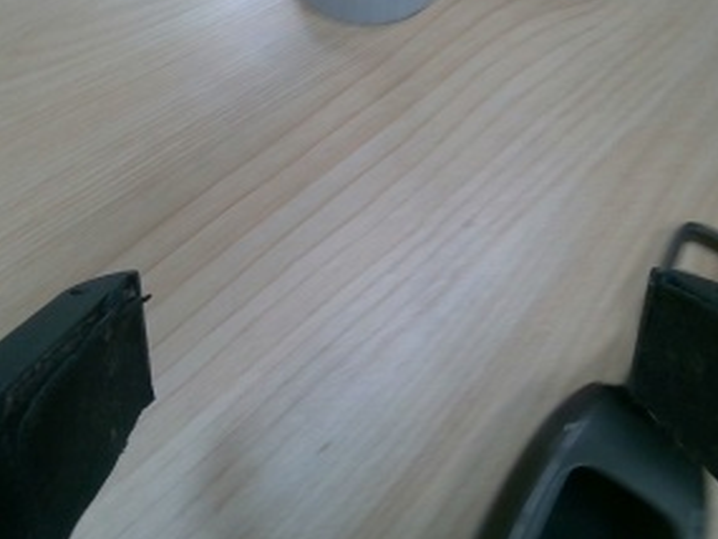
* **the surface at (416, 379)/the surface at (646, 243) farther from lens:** surface at (646, 243)
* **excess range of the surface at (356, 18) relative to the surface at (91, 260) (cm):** 5
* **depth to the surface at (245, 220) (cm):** 17
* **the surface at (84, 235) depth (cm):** 16
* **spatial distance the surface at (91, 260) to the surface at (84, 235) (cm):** 1
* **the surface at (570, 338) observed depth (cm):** 16
